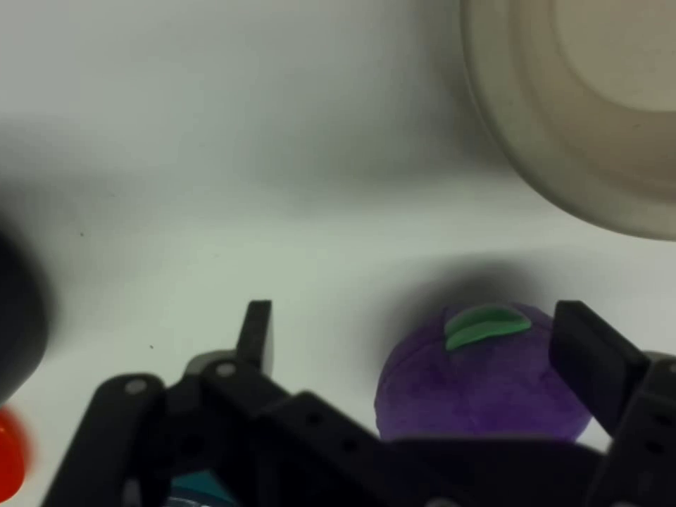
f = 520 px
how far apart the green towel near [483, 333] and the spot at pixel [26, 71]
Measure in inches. no green towel in this image
